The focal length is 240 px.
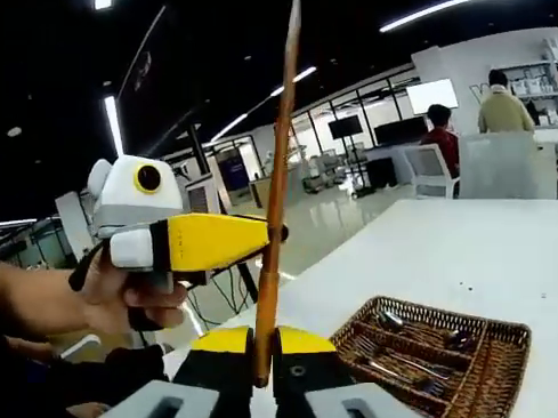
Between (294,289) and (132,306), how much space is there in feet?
1.837

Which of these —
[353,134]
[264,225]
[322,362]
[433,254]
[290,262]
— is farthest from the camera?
[353,134]

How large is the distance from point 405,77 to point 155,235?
6701mm

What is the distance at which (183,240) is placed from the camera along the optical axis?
0.107 metres

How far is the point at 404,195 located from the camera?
373.6 centimetres

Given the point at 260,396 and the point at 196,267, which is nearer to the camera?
the point at 196,267

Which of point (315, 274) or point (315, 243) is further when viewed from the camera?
point (315, 243)

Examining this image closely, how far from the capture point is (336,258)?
78.7 centimetres

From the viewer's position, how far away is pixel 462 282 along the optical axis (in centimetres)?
42.3

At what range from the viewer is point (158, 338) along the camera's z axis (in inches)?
73.56

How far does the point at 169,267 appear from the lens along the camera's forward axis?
11.1cm

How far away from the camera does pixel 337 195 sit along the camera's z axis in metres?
5.288

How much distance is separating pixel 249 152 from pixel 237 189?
1.102m

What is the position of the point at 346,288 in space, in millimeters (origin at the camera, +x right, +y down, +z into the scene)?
(183, 210, 602)

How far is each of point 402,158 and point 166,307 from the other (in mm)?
4722

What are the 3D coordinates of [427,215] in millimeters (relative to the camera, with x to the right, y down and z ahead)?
(604, 19, 845)

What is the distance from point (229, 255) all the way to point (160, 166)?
0.449 ft

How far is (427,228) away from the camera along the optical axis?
2.436ft

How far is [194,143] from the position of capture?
0.759 m

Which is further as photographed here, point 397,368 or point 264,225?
point 397,368

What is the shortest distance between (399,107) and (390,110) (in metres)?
0.270

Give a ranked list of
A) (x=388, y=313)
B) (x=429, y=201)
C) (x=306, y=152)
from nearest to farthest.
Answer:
(x=388, y=313) < (x=429, y=201) < (x=306, y=152)

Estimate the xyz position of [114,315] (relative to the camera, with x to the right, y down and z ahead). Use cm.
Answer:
(-15.8, 10.3, 17.6)
